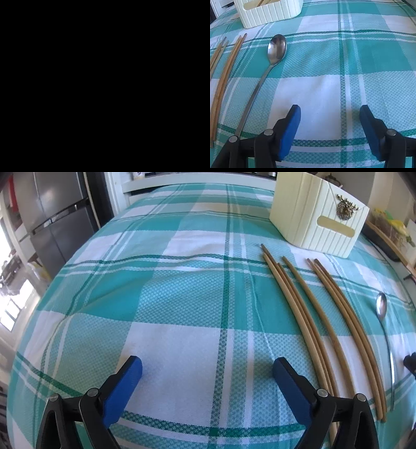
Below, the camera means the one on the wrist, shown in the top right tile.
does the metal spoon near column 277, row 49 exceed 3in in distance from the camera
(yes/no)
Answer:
yes
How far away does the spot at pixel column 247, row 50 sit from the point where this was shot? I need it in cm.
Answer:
21.5cm
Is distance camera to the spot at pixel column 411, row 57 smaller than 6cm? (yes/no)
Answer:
no
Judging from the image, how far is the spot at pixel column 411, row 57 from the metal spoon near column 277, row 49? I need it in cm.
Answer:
20.0cm
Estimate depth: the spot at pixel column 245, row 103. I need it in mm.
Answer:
147mm
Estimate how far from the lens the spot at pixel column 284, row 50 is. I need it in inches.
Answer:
6.9in
